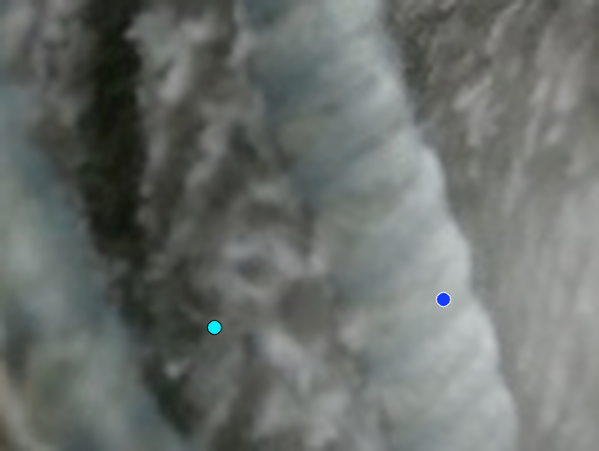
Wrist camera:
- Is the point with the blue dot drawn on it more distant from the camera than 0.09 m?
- No
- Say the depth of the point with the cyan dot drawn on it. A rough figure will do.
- About 0.06 m from the camera.
